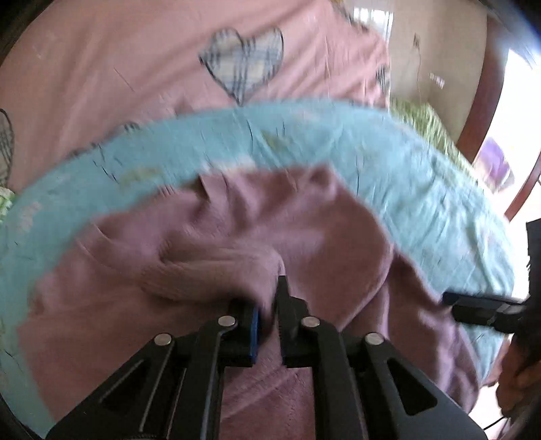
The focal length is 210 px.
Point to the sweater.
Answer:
(237, 244)

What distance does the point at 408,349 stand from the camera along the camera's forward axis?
0.547 ft

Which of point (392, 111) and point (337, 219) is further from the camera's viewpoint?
point (392, 111)

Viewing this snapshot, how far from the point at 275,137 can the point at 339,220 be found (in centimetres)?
20.5

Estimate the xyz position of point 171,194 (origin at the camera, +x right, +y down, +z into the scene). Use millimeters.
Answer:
(-118, -39, 237)

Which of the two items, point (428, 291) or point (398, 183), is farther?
point (398, 183)

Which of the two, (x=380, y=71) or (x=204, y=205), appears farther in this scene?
(x=380, y=71)

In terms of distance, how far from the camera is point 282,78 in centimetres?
42.7

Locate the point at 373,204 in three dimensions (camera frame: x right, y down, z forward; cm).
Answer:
(16.3, -3.3, 29.0)

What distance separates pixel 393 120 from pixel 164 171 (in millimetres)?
701

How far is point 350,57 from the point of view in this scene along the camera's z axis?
0.459 metres

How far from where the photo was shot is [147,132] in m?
0.316

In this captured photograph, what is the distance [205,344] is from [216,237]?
14.8cm

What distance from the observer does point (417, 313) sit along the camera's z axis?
0.185m

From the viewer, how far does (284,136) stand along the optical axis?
0.371 meters

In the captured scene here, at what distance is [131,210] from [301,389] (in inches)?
10.94

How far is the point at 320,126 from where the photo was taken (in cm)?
41.1

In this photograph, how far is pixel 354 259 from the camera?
0.742ft
